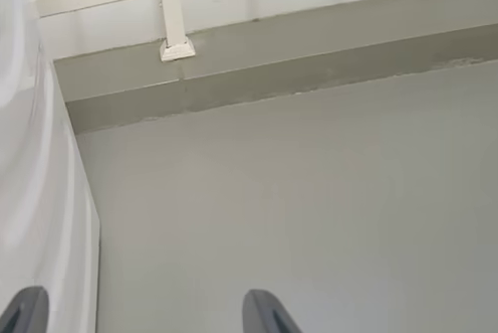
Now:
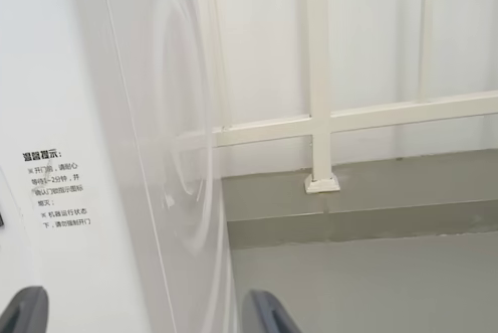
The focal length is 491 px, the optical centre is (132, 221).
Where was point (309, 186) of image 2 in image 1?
[164, 54]
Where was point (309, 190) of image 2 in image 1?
[164, 58]
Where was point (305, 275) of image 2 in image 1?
[166, 149]
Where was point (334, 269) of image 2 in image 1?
[195, 139]
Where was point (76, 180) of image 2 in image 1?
out of view
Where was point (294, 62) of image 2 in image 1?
out of view
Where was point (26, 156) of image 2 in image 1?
out of view
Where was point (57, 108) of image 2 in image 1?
out of view
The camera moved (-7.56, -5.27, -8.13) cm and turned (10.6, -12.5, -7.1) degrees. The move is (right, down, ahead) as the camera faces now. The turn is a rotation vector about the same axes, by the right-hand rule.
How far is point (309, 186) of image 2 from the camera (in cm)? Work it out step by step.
Match in image 1: (164, 54)
Lens distortion: small
With the camera's turn undone = (164, 54) rotated by (-10.6, 12.5, 7.1) degrees = (286, 157)
Shift in y = 157 - 186 = -29 px
Pixels from centre = 157 - 221 = -64 px
Depth = (focal length * move down - pixels from centre * move ahead) / shift = (491 * (-5.27) - (-64) * (-8.13)) / (-29) = (-2587.57 - 520.32) / (-29) = -3107.89 / (-29) = 107.2 cm
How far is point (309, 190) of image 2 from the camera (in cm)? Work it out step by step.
Match in image 1: (164, 58)
Lens distortion: small
With the camera's turn undone = (164, 58) rotated by (-10.6, 12.5, 7.1) degrees = (286, 161)
Shift in y = 161 - 190 = -29 px
Pixels from centre = 161 - 221 = -60 px
Depth = (focal length * move down - pixels from centre * move ahead) / shift = (491 * (-5.27) - (-60) * (-8.13)) / (-29) = (-2587.57 - 487.8) / (-29) = -3075.37 / (-29) = 106.0 cm
